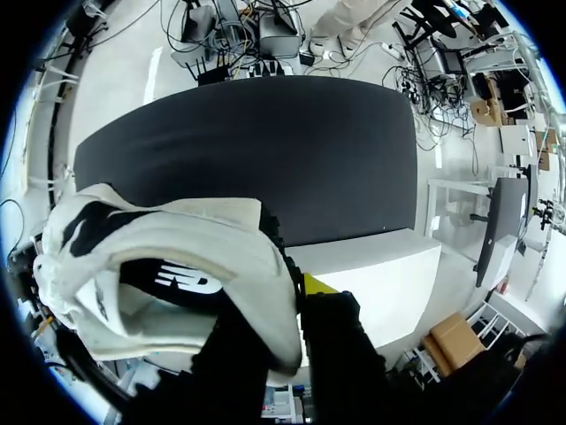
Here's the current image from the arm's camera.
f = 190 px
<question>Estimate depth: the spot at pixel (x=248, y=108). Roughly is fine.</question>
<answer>37 cm</answer>
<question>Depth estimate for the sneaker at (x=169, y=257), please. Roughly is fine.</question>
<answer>8 cm</answer>
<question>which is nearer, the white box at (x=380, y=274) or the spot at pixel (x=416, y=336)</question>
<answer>the white box at (x=380, y=274)</answer>
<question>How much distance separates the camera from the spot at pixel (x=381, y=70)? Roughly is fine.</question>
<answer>104 cm</answer>
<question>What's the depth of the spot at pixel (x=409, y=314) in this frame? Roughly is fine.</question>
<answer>35 cm</answer>
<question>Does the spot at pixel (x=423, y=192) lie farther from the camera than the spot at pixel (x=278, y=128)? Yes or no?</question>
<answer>yes</answer>
